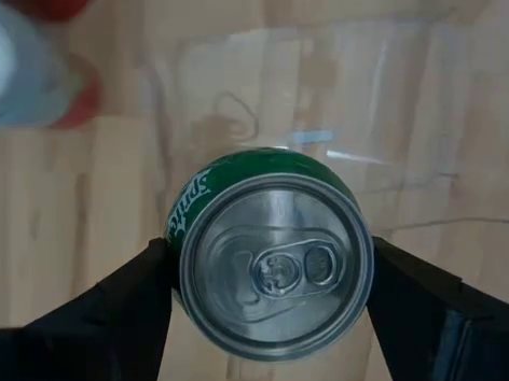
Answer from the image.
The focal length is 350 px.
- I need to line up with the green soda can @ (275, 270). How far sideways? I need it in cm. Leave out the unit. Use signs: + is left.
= -0.3
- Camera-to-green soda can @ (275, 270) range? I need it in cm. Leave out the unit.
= 9.5
